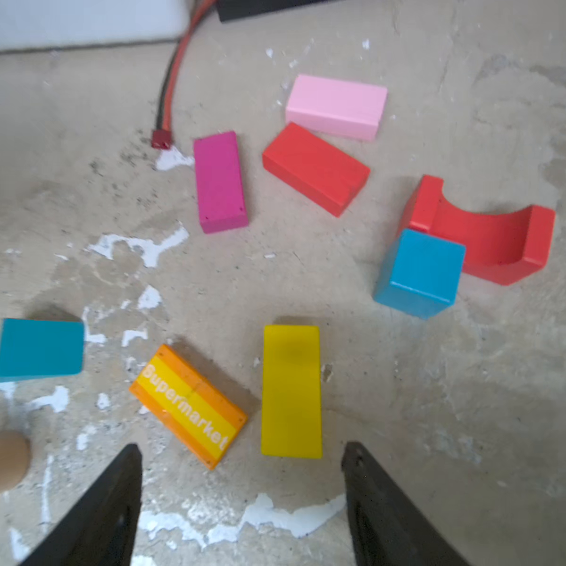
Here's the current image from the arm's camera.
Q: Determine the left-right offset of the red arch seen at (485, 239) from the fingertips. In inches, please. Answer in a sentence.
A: The left/right gap between the gripper fingers and the red arch seen at (485, 239) measures 5.1 in to the right.
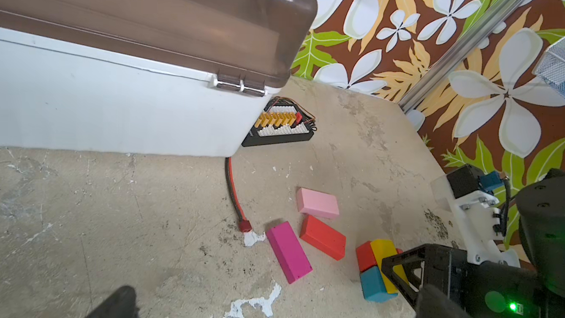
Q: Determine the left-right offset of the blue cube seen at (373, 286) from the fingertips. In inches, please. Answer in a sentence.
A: The left/right gap between the gripper fingers and the blue cube seen at (373, 286) measures 4.8 in to the right.
